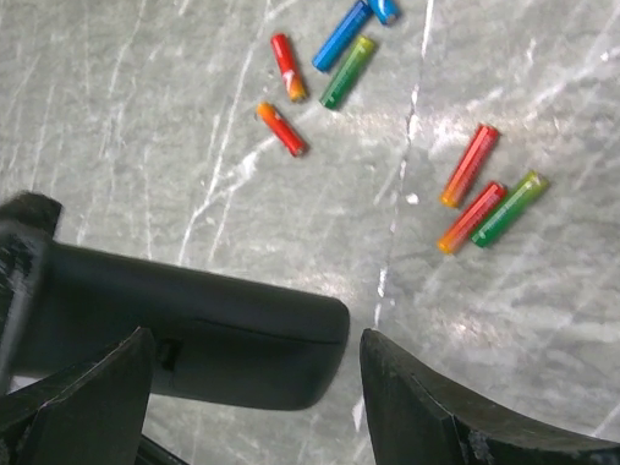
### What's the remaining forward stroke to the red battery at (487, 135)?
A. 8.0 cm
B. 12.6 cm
B

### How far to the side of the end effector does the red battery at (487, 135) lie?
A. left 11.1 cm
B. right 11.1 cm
B

